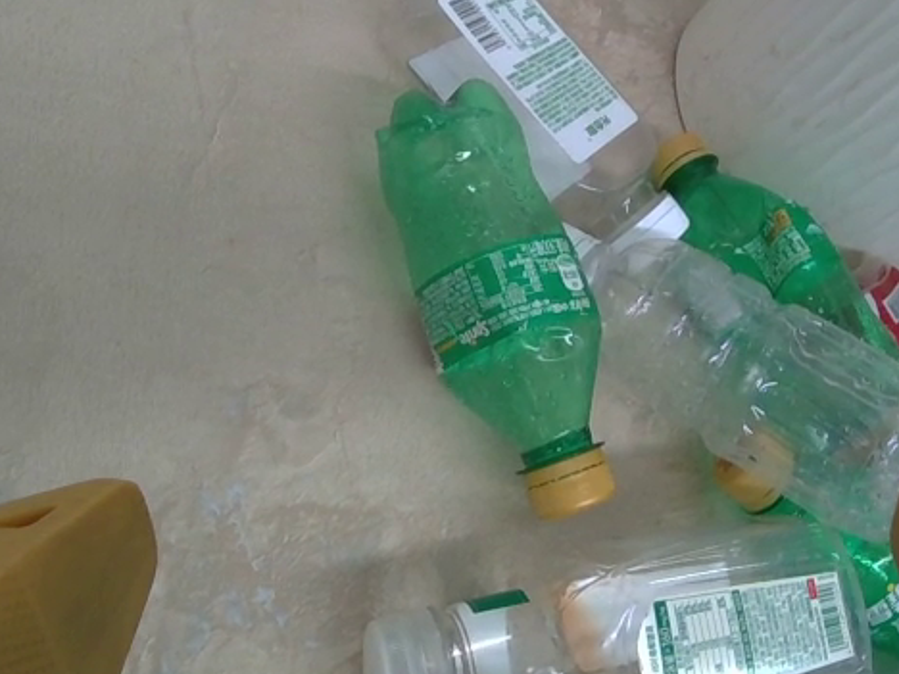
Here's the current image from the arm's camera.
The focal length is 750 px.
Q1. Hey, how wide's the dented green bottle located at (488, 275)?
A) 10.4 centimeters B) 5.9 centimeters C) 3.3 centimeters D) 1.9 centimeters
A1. B) 5.9 centimeters

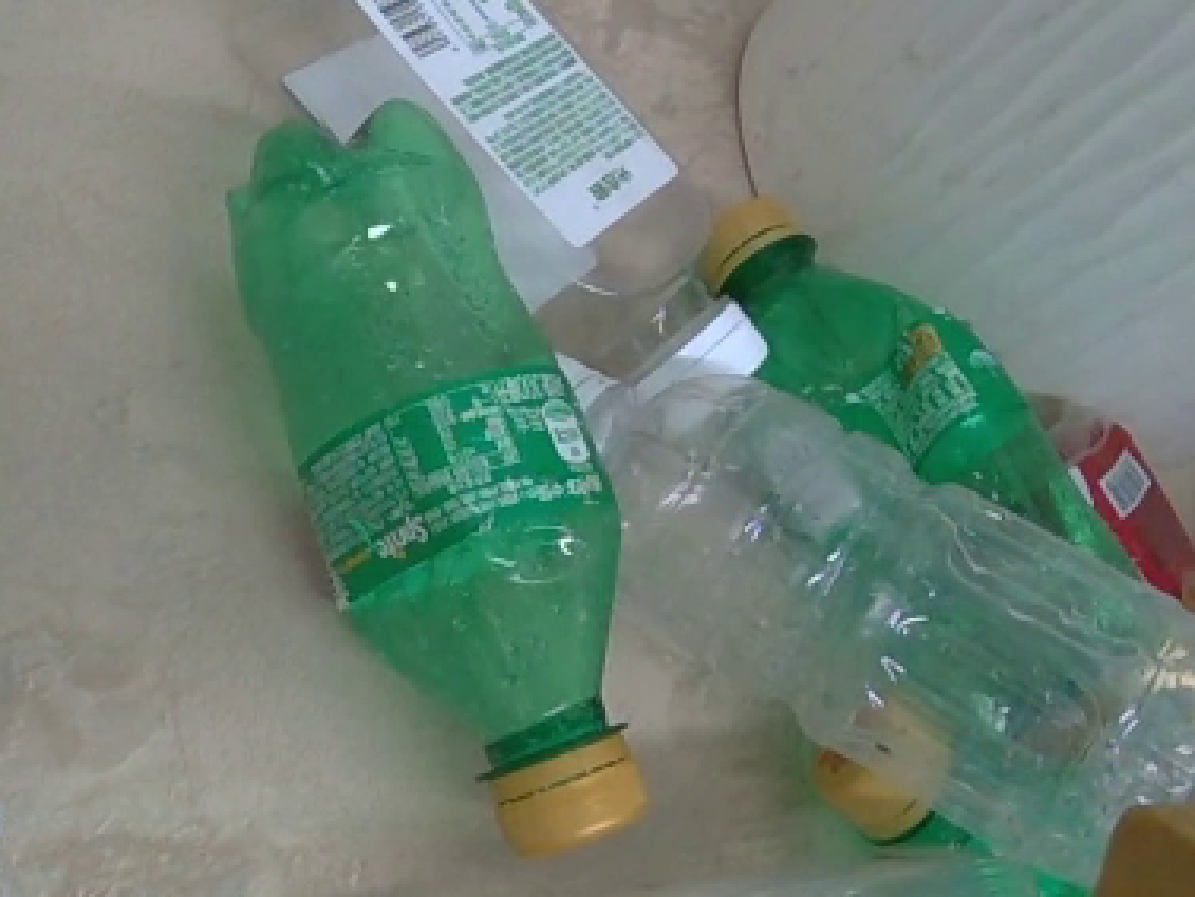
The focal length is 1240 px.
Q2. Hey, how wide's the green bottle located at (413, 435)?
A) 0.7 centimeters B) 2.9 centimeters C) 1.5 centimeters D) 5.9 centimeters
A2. D) 5.9 centimeters

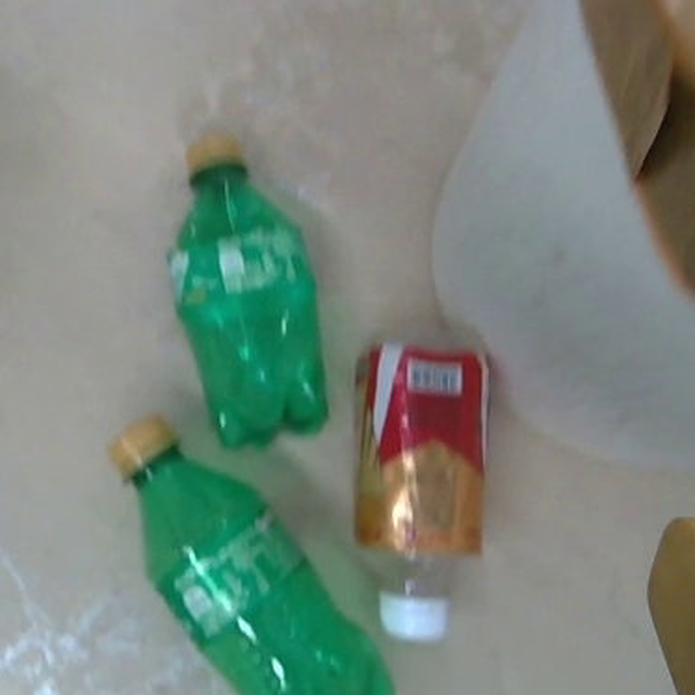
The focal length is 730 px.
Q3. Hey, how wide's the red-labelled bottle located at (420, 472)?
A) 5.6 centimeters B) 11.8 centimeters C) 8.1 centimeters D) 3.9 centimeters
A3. A) 5.6 centimeters

